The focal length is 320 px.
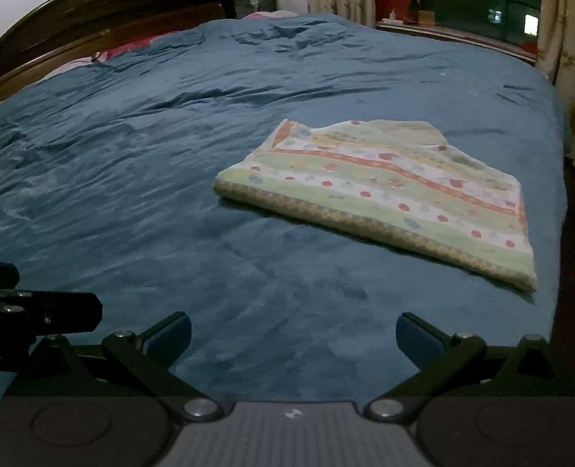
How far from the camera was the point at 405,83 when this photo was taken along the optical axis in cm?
59.2

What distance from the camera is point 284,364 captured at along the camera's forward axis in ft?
0.602

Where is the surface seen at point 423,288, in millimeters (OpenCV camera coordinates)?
(101, 41, 218)

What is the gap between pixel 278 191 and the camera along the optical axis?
0.272 meters

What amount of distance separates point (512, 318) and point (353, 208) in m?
0.163

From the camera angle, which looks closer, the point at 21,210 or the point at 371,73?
the point at 21,210

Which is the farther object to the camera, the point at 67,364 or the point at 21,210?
the point at 21,210

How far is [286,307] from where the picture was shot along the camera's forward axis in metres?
0.212

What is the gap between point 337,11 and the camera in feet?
6.180

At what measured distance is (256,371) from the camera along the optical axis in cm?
18.2

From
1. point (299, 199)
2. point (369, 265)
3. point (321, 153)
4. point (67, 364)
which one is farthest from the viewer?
point (321, 153)

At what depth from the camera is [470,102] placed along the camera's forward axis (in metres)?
0.507

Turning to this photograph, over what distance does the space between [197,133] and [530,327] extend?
0.534 m

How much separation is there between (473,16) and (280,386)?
2.917 metres

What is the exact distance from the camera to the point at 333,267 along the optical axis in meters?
0.234

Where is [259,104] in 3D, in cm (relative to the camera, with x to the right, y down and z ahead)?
(-5.6, -25.6, 59.1)

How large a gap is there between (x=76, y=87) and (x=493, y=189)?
5.235 feet

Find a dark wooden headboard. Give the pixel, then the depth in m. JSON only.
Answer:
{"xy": [80, 15], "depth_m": 1.253}
